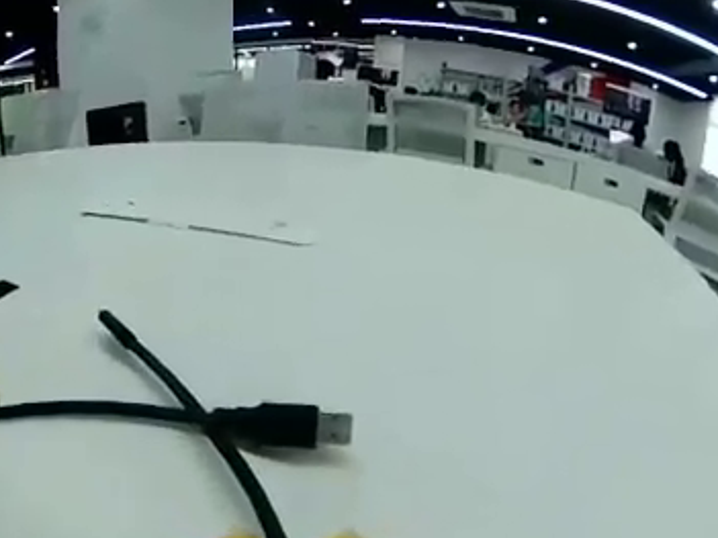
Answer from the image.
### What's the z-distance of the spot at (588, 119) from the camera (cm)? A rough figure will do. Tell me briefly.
From the viewpoint of this photo, the spot at (588, 119) is 465 cm away.

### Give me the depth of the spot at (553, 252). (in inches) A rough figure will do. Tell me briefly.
Along the camera's viewing axis, the spot at (553, 252) is 16 in out.

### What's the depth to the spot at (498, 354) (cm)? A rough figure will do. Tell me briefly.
The distance between the lens and the spot at (498, 354) is 22 cm.

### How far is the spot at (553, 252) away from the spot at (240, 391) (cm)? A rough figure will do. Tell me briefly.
The real-world distance between the spot at (553, 252) and the spot at (240, 391) is approximately 34 cm.

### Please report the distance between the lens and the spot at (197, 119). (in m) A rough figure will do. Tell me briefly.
Measured from the camera, the spot at (197, 119) is 2.45 m away.

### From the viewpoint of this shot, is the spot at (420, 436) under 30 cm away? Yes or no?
Yes

